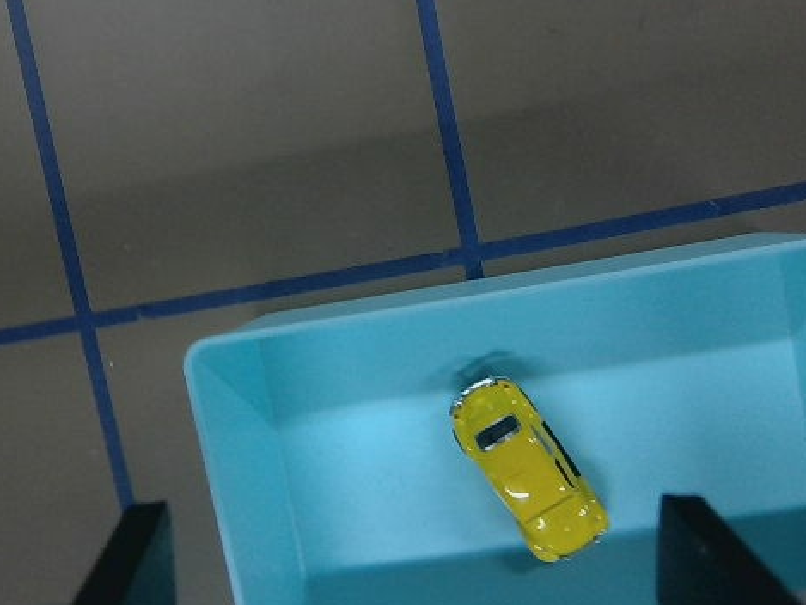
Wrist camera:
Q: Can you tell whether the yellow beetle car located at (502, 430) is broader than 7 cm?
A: No
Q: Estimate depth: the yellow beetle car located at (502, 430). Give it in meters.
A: 0.427 m
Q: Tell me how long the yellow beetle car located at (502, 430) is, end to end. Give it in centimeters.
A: 10.6 cm
